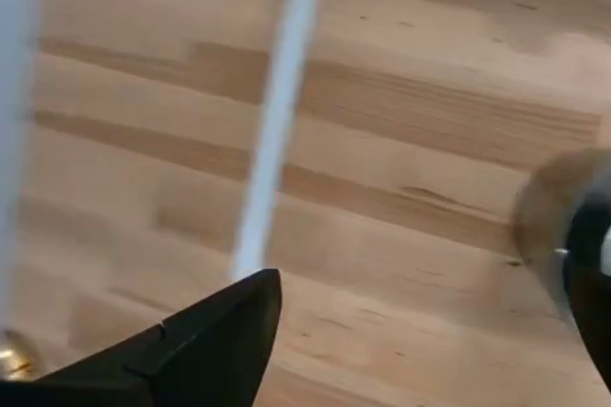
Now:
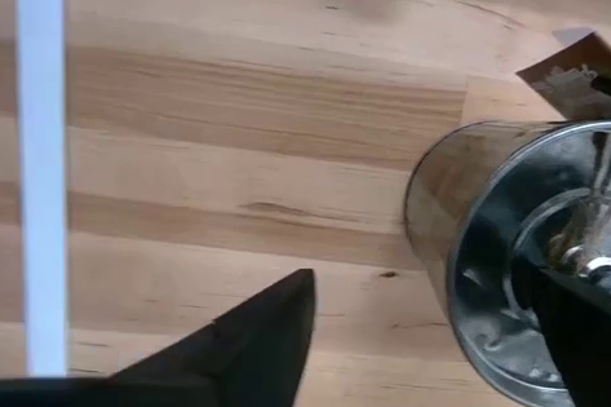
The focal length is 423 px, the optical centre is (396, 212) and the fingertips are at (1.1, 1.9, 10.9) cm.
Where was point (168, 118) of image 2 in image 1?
[358, 114]
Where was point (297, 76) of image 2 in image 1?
[461, 91]
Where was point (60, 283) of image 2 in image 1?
[261, 229]
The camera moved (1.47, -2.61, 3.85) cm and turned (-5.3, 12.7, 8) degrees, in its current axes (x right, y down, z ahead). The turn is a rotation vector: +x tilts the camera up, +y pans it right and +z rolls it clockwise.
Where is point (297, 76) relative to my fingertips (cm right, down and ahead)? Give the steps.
In image 1: (461, 91)
Lens distortion: small
With the camera's turn undone = (461, 91) rotated by (5.3, -12.7, -8) degrees = (347, 47)
Disparity in x = 347 - 297 = 50 px
Pixels from centre = 347 - 396 = -49 px
Depth = (focal length * move right - pixels from centre * move ahead) / disparity = (423 * 1.47 - (-49) * 3.85) / 50 = (621.81 - (-188.65)) / 50 = 810.46 / 50 = 16.2 cm
Right of the camera = (x - centre x) * depth / focal length = (297 - 396) * 16.2 / 423 = -3.8 cm
Down from the camera = (y - centre y) * depth / focal length = (76 - 212) * 16.2 / 423 = -5.2 cm
From the fingertips = (right, down, depth) - fingertips = (-3.8, -5.2, 16.2) - (1.1, 1.9, 10.9) = (-4.9, -7.1, 5.3) cm
If I closed now, would that point be between the fingertips? no
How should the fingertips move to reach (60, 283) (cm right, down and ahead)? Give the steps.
In image 1: (261, 229)
Lens distortion: small
With the camera's turn undone = (261, 229) rotated by (5.3, -12.7, -8) degrees = (150, 217)
Disparity in x = 150 - 60 = 90 px
Pixels from centre = 150 - 396 = -246 px
Depth = (focal length * move right - pixels from centre * move ahead) / disparity = (423 * 1.47 - (-246) * 3.85) / 90 = (621.81 - (-947.1)) / 90 = 1568.91 / 90 = 17.4 cm
Right of the camera ~ -14.0 cm
Down from the camera ~ 2.9 cm
From the fingertips = (right, down, depth) - fingertips = (-14.0, 2.9, 17.4) - (1.1, 1.9, 10.9) = (-15.1, 1.0, 6.5) cm
If I closed now, would that point be between the fingertips? no
